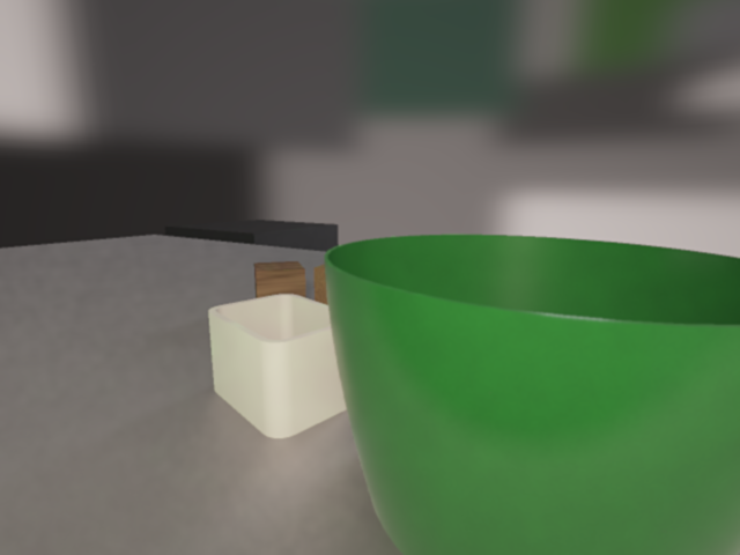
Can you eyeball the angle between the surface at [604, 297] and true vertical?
8°
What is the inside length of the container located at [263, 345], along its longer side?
64 mm
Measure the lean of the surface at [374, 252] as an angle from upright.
3°
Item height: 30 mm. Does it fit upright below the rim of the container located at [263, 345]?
yes
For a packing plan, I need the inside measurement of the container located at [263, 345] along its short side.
47 mm
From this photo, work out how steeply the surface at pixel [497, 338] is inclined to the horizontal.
86°
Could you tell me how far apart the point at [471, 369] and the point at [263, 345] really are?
111 mm
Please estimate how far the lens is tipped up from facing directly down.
78°
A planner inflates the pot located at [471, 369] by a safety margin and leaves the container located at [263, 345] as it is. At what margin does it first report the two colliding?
15 mm
